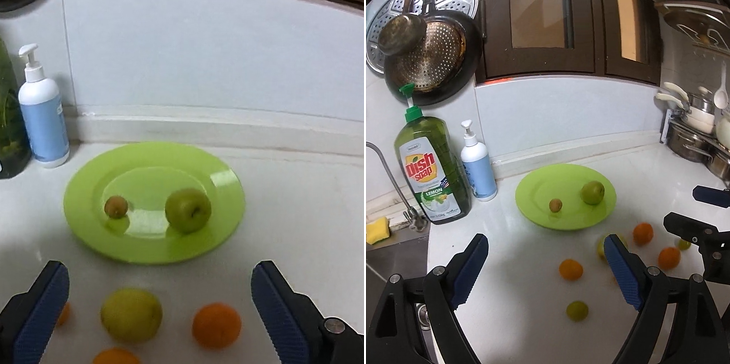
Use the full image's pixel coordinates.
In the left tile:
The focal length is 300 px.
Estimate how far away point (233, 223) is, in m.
0.324
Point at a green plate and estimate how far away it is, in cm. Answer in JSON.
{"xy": [218, 183], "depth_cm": 38.6}
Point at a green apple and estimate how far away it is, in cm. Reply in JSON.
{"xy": [189, 210], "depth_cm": 30.7}
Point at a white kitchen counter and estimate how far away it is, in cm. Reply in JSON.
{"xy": [326, 237], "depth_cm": 32.5}
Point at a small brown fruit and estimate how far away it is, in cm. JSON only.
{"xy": [115, 208], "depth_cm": 34.0}
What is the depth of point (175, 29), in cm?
38.8
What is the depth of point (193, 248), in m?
0.302
